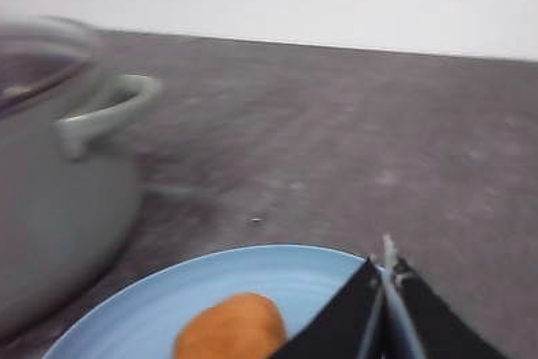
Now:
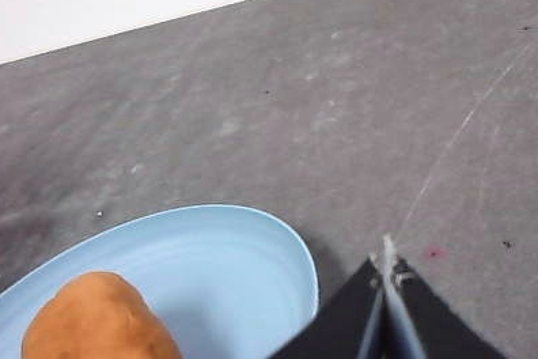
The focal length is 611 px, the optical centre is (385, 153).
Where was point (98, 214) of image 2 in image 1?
[255, 219]
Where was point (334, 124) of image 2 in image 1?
[489, 214]
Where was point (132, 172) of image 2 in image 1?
[292, 188]
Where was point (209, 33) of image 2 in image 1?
[391, 75]
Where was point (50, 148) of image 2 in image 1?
[228, 137]
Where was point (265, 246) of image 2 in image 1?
hidden
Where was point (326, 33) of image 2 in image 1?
[501, 115]
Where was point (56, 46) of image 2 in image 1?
[254, 39]
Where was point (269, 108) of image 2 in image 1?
[430, 172]
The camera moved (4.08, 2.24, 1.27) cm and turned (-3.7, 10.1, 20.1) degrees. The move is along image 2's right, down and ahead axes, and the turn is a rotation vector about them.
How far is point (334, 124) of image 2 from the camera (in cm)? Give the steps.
Same point in image 1: (489, 214)
Lens distortion: small
Without the rotation = (489, 214) rotated by (3.7, -10.1, -20.1) degrees = (390, 154)
Shift in x = 390 - 334 = 56 px
Pixels from centre = 390 - 385 = 5 px
Depth = (focal length * move right - pixels from centre * move ahead) / shift = (611 * 4.08 - 5 * 1.27) / 56 = (2492.88 - 6.35) / 56 = 2486.53 / 56 = 44.4 cm
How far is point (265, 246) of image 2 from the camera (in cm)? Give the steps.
Same point in image 1: hidden, so can't triangulate
Depth ≈ 32.8 cm
